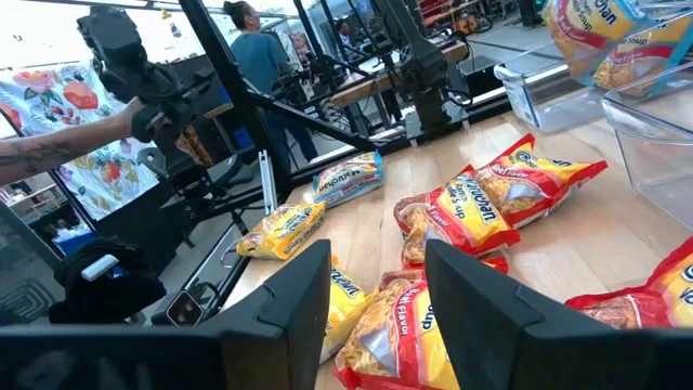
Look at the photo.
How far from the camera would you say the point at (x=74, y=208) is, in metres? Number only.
2.94

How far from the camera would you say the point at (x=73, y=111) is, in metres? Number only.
3.04

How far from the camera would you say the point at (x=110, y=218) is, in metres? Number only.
3.17

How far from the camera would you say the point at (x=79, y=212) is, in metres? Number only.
2.96

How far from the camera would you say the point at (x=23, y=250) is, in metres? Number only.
1.33

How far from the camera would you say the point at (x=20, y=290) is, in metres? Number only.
1.32

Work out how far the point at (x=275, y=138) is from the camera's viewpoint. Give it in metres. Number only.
0.86

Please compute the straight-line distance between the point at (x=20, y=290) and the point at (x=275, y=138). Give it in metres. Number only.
1.26

